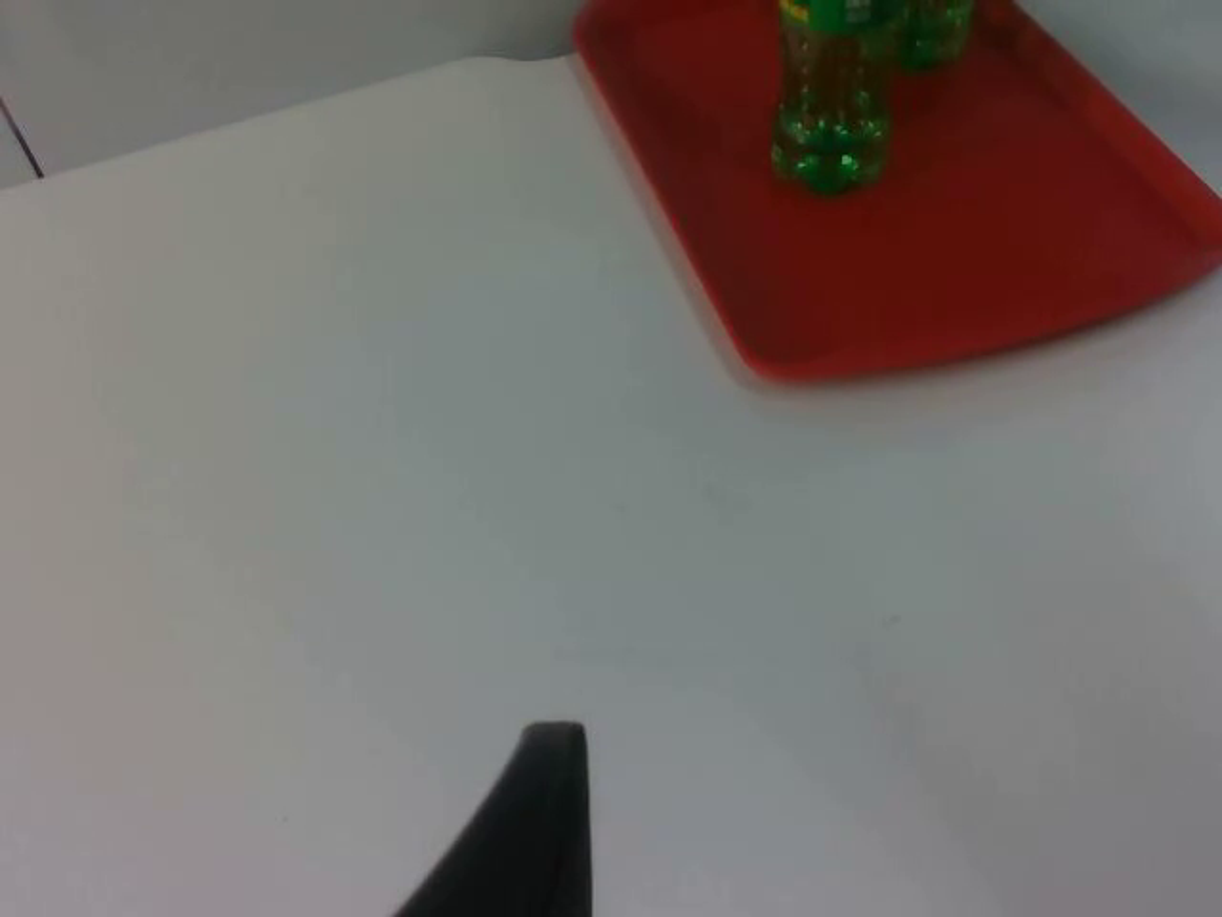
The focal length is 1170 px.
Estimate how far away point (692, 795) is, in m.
0.418
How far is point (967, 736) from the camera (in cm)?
42.6
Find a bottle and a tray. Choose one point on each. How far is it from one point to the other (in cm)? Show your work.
Bottle: at (837, 42), depth ≈ 55.7 cm
Tray: at (1028, 214), depth ≈ 60.3 cm
Difference in the image plane ≈ 12.8 cm
Depth difference = 60.3 − 55.7 = 4.6 cm
Distance = √(difference in the image plane² + depth difference²) = √(12.8² + 4.6²) = 13.6 cm
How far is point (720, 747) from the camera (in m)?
0.429
